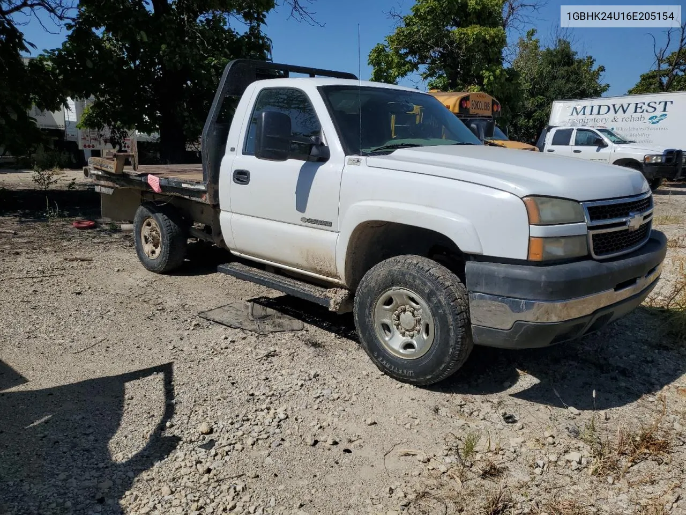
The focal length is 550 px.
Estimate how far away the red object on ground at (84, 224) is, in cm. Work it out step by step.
Opposite edges: (72, 224), (95, 224)
Real size ≈ 38.6 cm
Apparent size = 95 - 72 = 23 px
Depth = focal length · real size / apparent size = 550 · 38.6 / 23 = 923.0 cm
